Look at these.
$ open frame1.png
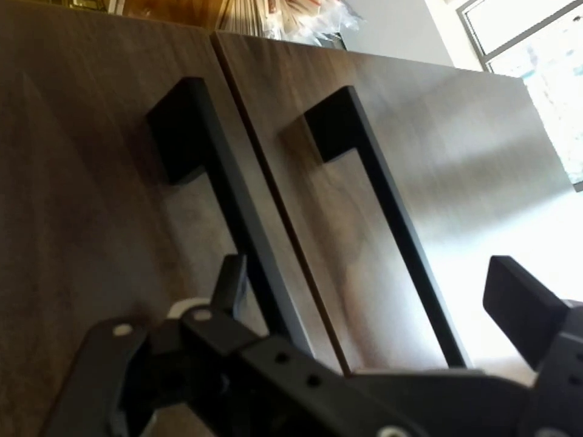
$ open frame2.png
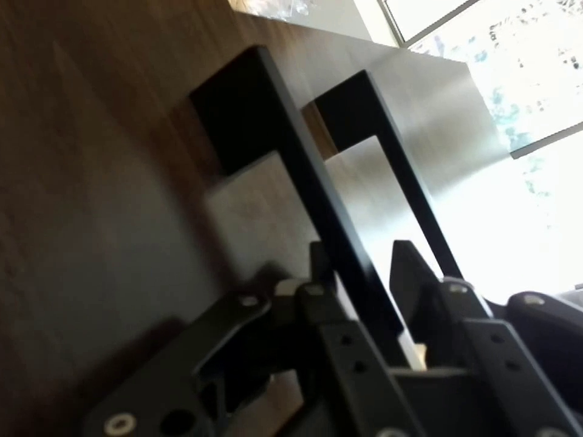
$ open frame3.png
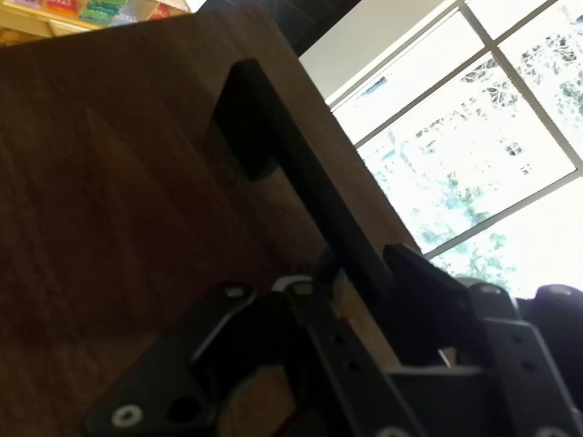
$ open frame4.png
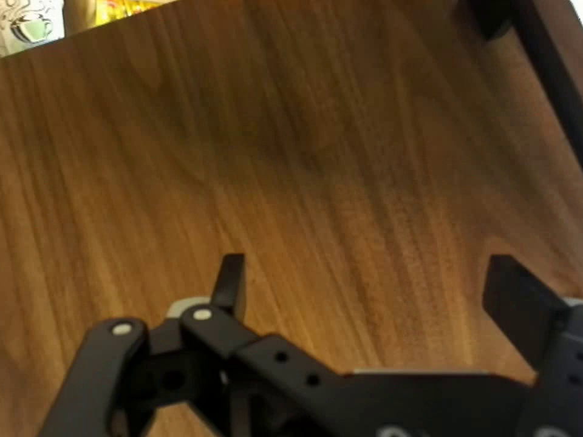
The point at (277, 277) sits 23.0 centimetres from the camera.
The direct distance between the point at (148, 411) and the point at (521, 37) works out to 23.9 centimetres.
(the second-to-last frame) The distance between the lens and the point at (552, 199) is 267.5 centimetres.
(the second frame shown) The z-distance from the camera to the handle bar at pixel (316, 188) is 14.3 centimetres.
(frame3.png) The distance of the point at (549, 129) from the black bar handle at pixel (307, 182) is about 293.8 centimetres.
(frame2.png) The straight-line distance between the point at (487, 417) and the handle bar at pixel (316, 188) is 8.1 centimetres.
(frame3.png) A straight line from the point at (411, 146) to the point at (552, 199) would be 89.3 centimetres long.
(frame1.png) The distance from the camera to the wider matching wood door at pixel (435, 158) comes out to 36.8 centimetres.
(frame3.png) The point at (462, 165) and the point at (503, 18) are 88.2 centimetres apart.
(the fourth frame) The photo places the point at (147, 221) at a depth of 23.4 centimetres.
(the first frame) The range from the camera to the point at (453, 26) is 247.0 centimetres.
